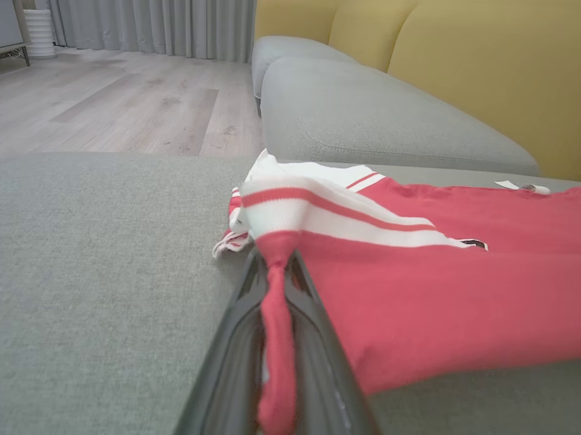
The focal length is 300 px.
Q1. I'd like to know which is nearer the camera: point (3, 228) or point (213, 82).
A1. Point (3, 228).

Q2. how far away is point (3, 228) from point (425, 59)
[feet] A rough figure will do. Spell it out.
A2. Five feet.

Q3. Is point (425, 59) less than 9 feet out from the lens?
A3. Yep.

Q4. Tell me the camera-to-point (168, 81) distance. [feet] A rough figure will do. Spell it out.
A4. Seven feet.

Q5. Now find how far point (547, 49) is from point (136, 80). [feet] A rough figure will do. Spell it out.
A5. Eight feet.

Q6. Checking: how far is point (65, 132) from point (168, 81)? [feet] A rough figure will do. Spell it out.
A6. Four feet.

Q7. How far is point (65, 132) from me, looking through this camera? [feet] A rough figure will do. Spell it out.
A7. Four feet.

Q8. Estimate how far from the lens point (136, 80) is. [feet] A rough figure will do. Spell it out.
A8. Seven feet.

